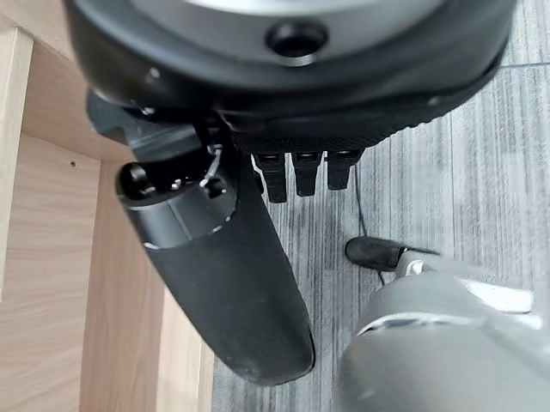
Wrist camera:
Query: Which would the camera see as farther away: the spot at 284,125 or the spot at 489,366? Use a full sentence.
Result: Of the spot at 284,125 and the spot at 489,366, the one with the larger depth is the spot at 489,366.
Query: Which would the camera see as farther away: the spot at 461,204 or the spot at 167,233? Use a full sentence.
Result: Of the spot at 461,204 and the spot at 167,233, the one with the larger depth is the spot at 461,204.
Query: Which would the camera see as farther away: the spot at 123,193 or the spot at 14,30? Use a full sentence.
Result: Of the spot at 123,193 and the spot at 14,30, the one with the larger depth is the spot at 14,30.
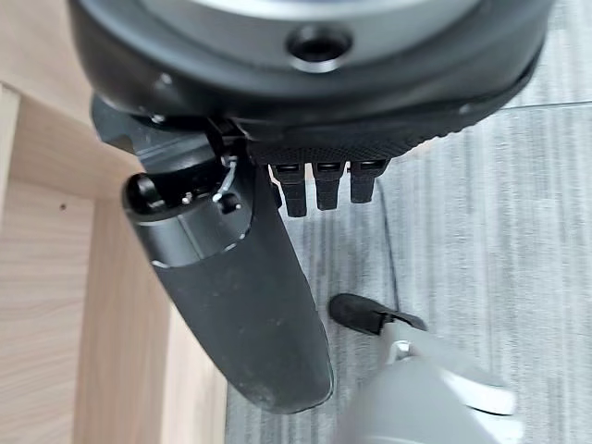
Query: Which would the camera see as farther away: the spot at 350,307 or the spot at 273,351? Use a full sentence.
Result: Of the spot at 350,307 and the spot at 273,351, the one with the larger depth is the spot at 350,307.
Query: Which would the camera see as farther away: the spot at 425,191 or the spot at 238,210? Use a full sentence.
Result: Of the spot at 425,191 and the spot at 238,210, the one with the larger depth is the spot at 425,191.
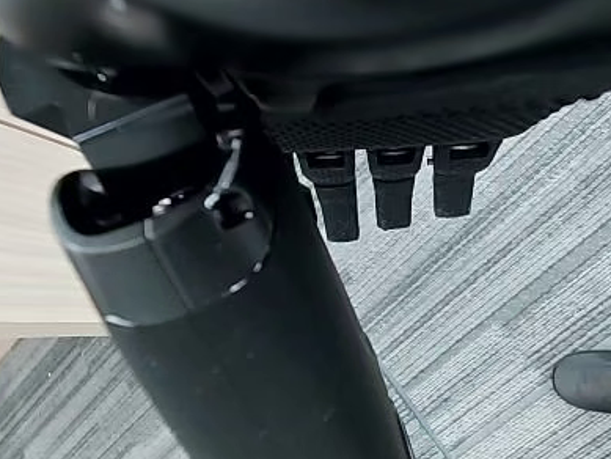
Query: Which would the camera see as farther away: the spot at 406,330 or the spot at 68,387? Use a full sentence.
Result: Of the spot at 406,330 and the spot at 68,387, the one with the larger depth is the spot at 68,387.
Query: Which would the camera see as farther away: the spot at 332,109 or the spot at 415,162? Use a full sentence.
Result: Of the spot at 332,109 and the spot at 415,162, the one with the larger depth is the spot at 415,162.
